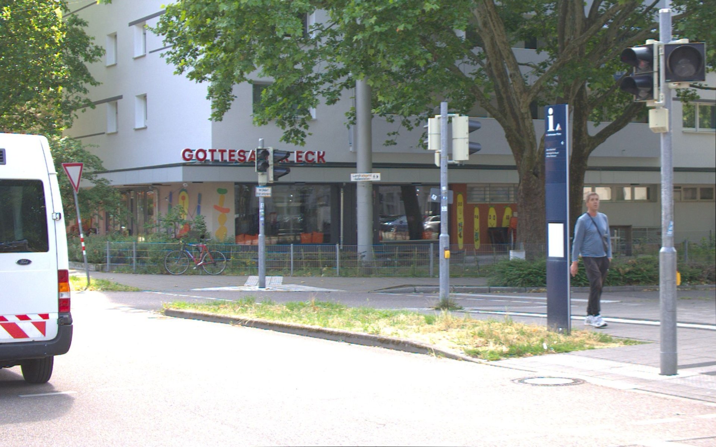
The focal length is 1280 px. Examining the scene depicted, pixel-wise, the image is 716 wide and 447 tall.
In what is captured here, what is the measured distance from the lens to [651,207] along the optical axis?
53.4m

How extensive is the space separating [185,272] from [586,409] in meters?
24.7

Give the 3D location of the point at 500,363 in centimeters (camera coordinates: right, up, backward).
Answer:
(156, -154, -1378)

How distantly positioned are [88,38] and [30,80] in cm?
778

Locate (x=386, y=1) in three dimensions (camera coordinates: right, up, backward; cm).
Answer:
(64, 453, -2680)

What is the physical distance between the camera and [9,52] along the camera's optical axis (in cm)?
4715

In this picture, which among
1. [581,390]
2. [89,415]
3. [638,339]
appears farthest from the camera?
[638,339]

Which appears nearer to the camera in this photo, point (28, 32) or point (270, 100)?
point (270, 100)

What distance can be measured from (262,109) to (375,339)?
96.5 feet

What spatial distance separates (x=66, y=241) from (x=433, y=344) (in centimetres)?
551

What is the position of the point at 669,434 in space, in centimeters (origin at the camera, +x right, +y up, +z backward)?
(234, -160, -955)

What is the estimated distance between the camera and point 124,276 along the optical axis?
3253 centimetres

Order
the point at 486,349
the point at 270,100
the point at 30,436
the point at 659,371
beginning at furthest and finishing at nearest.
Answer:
the point at 270,100 > the point at 486,349 > the point at 659,371 > the point at 30,436

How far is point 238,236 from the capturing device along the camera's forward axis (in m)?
44.1

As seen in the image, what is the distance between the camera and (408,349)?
15.1 meters

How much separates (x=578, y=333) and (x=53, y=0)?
37.4m

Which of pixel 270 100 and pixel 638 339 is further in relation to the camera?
pixel 270 100

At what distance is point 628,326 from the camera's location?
17.3 metres

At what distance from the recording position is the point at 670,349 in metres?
14.5

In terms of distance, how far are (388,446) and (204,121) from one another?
3694 cm

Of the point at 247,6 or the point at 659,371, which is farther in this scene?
the point at 247,6

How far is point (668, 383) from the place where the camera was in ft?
39.8

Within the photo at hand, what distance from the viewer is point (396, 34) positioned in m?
26.7
